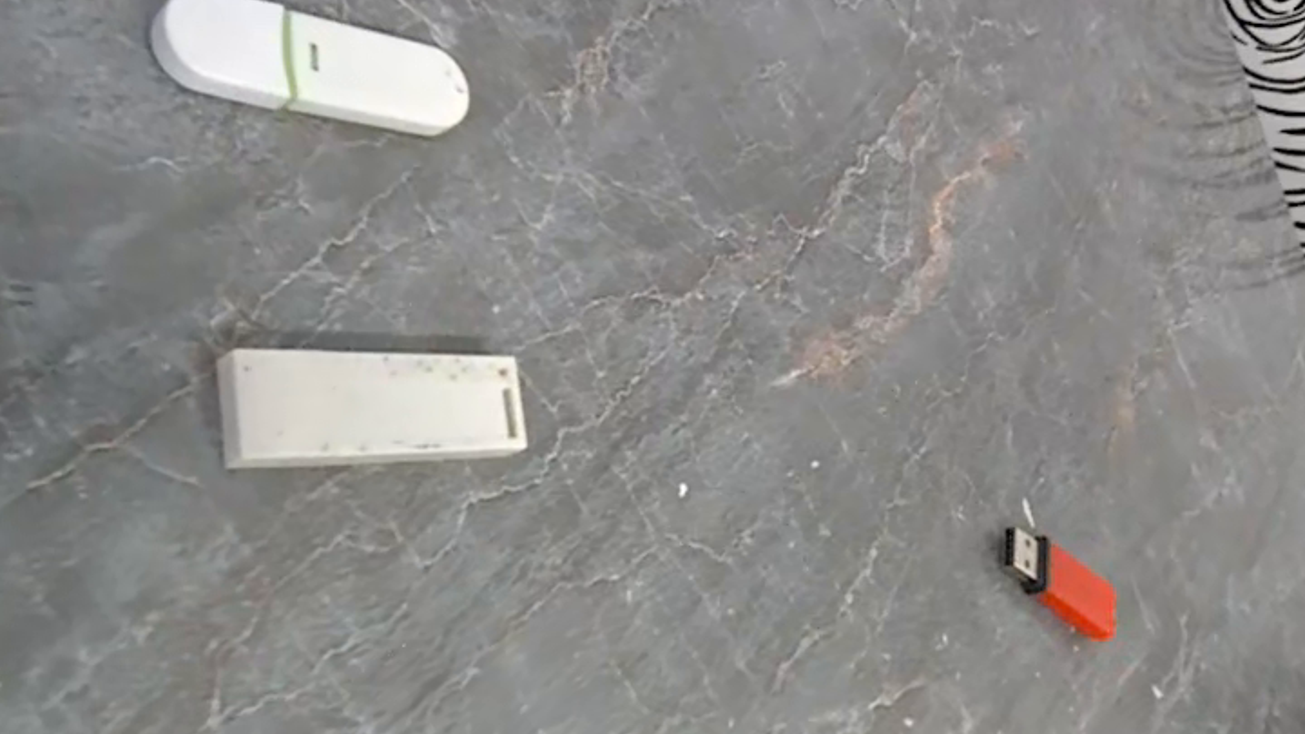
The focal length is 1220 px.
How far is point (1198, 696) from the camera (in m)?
0.42
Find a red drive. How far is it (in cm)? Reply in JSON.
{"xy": [1048, 575], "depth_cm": 36.2}
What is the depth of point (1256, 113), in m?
0.70
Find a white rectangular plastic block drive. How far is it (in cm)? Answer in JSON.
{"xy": [312, 410], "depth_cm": 20.7}
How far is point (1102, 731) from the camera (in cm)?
37.6
